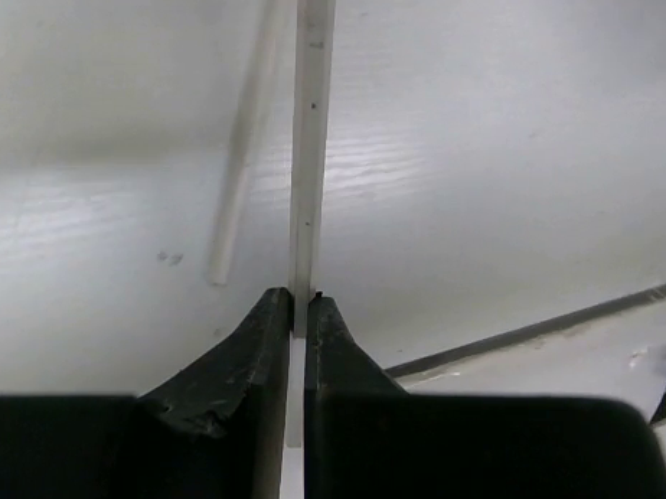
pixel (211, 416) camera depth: 69 millimeters
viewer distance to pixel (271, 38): 188 millimeters
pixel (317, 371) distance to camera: 92 millimeters
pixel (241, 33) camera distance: 183 millimeters
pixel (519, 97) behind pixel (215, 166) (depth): 42 millimeters
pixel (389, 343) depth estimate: 274 millimeters
